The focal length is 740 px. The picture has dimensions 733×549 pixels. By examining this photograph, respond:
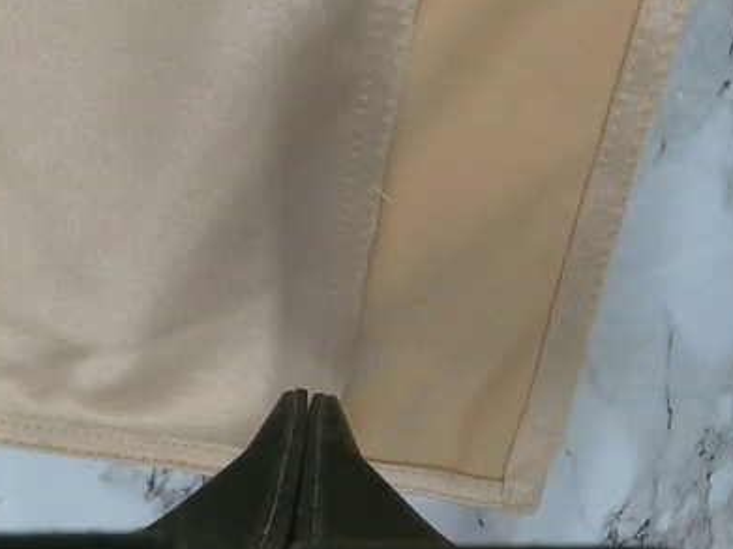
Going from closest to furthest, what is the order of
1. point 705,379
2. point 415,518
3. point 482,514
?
point 415,518, point 705,379, point 482,514

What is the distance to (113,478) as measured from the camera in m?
0.187

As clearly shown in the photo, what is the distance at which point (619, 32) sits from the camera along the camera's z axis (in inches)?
5.27

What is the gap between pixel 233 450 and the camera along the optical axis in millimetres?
176

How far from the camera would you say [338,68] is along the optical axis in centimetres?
13.9

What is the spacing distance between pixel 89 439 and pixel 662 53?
155mm

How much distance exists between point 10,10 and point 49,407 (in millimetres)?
93

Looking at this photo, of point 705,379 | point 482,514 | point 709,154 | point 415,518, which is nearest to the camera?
point 415,518

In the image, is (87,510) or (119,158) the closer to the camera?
(119,158)

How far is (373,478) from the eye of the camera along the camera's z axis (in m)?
0.097

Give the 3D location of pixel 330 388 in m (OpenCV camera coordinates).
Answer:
(-0.008, 0.026, 0.167)

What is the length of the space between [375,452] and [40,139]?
0.332ft

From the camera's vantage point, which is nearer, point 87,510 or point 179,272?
point 179,272

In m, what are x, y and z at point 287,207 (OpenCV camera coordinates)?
(-0.016, -0.014, 0.151)

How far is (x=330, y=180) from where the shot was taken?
148mm

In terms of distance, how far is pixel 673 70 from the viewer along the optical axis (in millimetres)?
138

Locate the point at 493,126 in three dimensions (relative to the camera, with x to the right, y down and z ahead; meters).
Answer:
(0.024, -0.028, 0.142)

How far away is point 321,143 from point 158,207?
3.8 centimetres

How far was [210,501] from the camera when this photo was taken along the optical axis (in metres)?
0.087

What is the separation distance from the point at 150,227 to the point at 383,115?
0.180ft

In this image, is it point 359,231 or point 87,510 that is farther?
point 87,510

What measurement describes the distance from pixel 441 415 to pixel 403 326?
0.080 feet

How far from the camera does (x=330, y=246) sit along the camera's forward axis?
154mm
